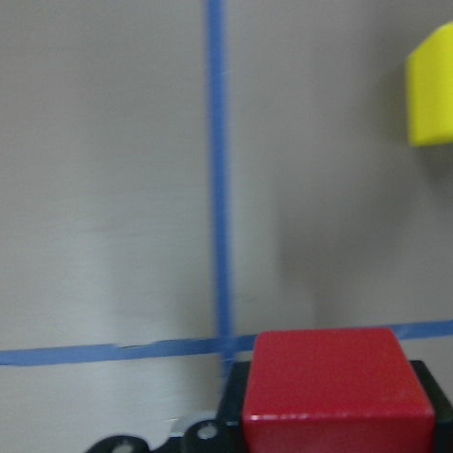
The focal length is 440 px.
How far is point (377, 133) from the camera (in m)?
0.234
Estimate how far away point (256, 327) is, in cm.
24.5
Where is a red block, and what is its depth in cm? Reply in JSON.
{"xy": [334, 391], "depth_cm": 11.9}
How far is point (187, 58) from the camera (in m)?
0.226
